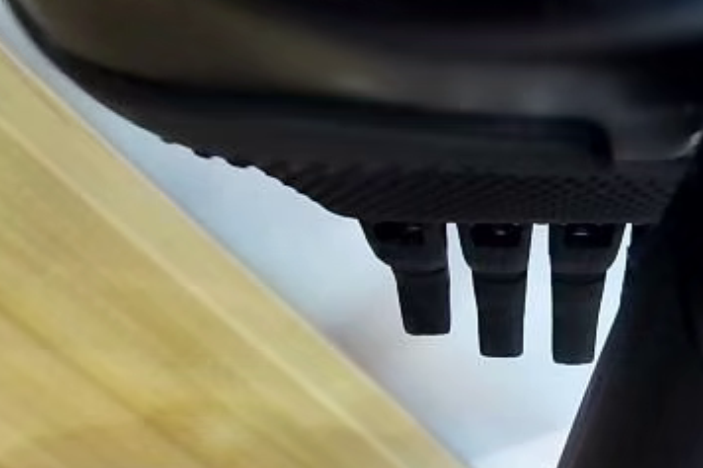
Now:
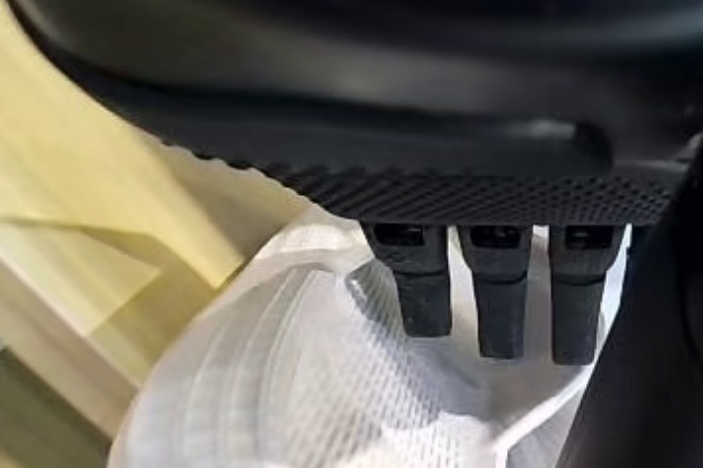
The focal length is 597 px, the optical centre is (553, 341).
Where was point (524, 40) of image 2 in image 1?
on the gripper
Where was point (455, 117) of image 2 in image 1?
on the gripper
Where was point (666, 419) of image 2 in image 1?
on the gripper
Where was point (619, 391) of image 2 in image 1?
on the gripper
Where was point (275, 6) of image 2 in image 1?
on the gripper
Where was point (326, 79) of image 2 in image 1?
on the gripper
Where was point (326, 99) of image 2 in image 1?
on the gripper
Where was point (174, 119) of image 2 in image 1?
on the gripper
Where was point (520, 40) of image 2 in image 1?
on the gripper
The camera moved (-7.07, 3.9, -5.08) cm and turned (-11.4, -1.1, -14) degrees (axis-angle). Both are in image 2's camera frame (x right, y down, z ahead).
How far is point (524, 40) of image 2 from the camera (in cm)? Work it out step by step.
Match in image 1: it moves with the camera, so can't triangulate
Estimated depth ≈ 5.0 cm
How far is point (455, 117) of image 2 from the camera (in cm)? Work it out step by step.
Match in image 1: it moves with the camera, so can't triangulate
Estimated depth ≈ 5.6 cm
